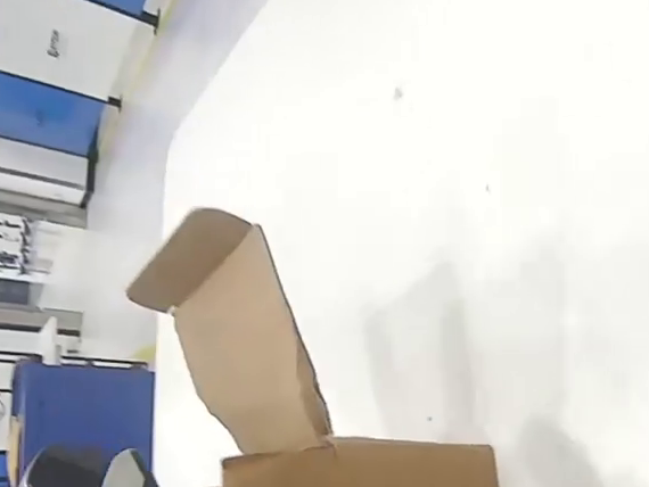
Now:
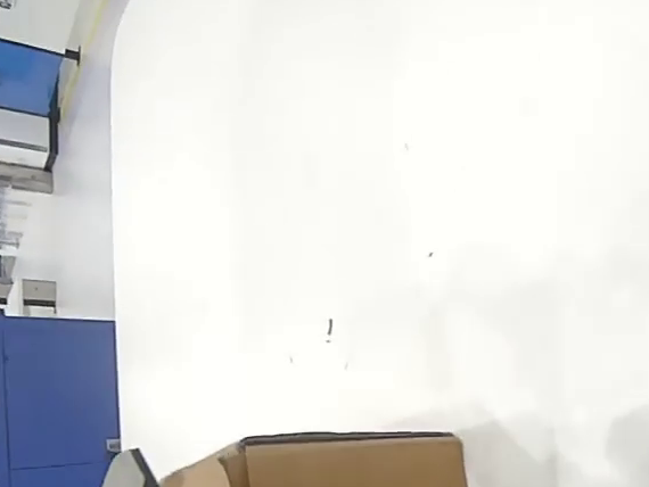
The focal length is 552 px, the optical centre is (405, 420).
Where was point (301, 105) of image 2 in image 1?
[336, 265]
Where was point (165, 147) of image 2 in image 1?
hidden
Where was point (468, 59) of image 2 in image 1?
[463, 281]
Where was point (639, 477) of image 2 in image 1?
out of view
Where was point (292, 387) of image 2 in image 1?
hidden
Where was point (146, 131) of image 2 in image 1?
hidden
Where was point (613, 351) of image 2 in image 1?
out of view
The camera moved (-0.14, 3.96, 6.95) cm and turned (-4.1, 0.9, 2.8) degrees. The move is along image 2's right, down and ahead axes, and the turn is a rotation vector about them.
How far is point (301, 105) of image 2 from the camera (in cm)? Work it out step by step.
In image 1: (336, 265)
Lens distortion: too large to triangulate
Depth ≈ 28.0 cm
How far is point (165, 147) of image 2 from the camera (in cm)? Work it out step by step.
In image 1: hidden, so can't triangulate
Depth ≈ 47.2 cm
